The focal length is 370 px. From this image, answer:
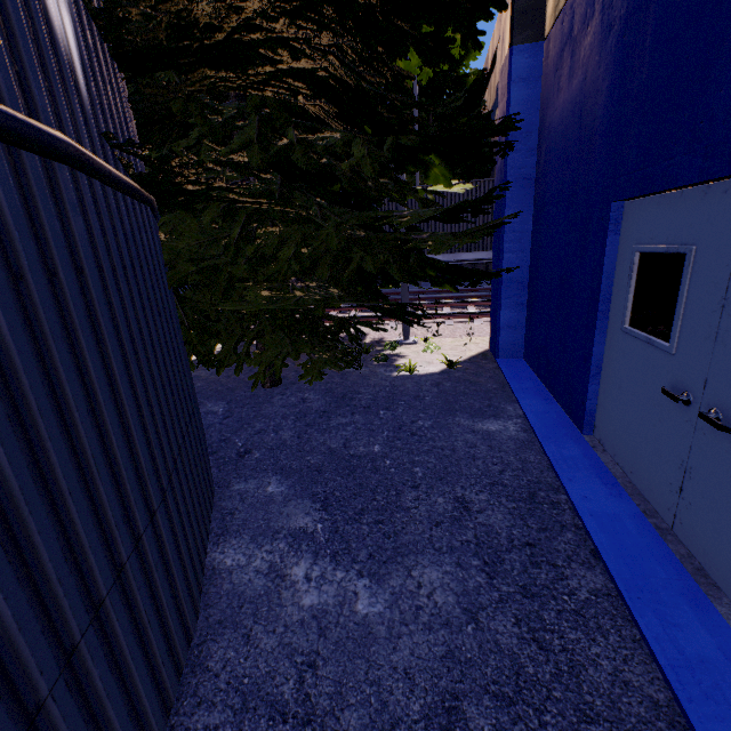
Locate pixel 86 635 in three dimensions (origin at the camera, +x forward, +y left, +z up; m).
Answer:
(1.40, 1.07, -1.03)

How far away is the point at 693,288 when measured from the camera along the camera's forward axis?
2562 mm

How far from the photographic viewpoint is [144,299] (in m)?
2.41

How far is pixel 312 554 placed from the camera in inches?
115

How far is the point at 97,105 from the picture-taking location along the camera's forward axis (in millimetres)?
2111

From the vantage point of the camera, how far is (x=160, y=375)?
250 cm

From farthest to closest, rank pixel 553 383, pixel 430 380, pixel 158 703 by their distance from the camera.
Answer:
pixel 430 380
pixel 553 383
pixel 158 703

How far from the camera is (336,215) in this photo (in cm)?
455

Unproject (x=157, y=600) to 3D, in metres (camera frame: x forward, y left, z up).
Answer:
(1.95, 1.11, -1.25)

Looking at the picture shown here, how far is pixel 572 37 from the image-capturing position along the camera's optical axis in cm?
441

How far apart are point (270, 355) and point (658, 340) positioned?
14.4 feet

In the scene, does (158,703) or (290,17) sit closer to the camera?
(158,703)

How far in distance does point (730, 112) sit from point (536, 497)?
3002mm

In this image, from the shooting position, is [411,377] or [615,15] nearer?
[615,15]

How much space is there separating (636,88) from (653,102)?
37cm

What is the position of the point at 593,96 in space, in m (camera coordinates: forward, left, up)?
(3.87, -2.41, 2.85)

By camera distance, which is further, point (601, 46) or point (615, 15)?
point (601, 46)

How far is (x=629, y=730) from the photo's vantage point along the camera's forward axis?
1761 mm

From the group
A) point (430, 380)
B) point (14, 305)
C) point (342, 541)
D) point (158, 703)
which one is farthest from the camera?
point (430, 380)

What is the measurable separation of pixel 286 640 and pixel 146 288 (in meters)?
2.47

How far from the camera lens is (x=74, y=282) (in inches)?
61.6

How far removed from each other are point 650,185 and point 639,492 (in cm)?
259

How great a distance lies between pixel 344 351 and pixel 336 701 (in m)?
4.15
